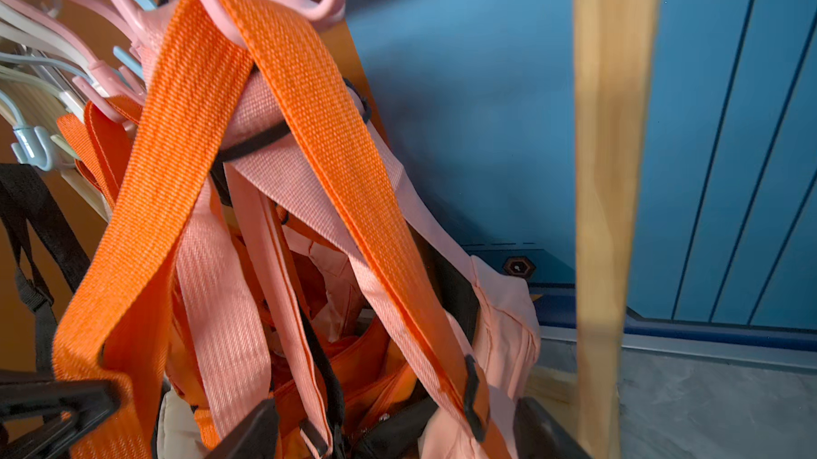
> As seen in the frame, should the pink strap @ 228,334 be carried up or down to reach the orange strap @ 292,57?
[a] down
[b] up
[b]
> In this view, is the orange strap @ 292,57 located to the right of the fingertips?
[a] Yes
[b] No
[b]
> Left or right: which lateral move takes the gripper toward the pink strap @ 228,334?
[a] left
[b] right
[a]
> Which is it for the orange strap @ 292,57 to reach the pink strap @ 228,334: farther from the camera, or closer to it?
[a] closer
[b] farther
[b]
